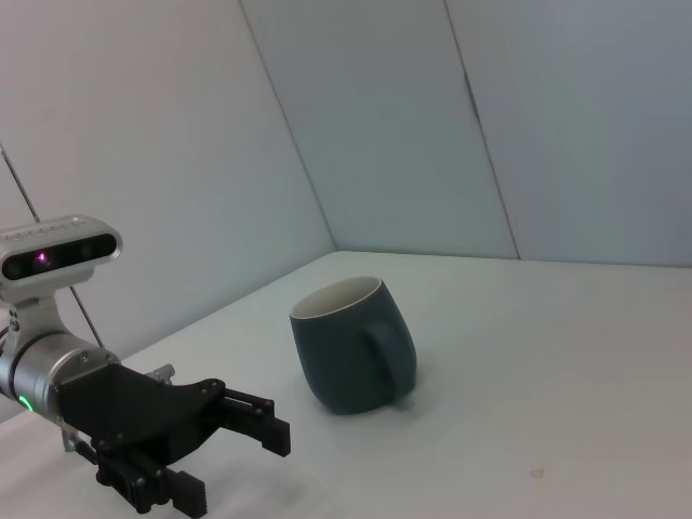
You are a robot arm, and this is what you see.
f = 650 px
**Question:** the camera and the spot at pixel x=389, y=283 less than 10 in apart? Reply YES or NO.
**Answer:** NO

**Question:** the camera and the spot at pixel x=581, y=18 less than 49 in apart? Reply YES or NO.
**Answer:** YES

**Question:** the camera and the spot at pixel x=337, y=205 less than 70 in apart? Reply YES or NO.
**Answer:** YES

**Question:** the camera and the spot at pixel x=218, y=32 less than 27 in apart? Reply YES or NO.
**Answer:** NO

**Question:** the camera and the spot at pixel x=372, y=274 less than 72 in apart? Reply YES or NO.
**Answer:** YES

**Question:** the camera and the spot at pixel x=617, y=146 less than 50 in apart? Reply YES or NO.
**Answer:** YES

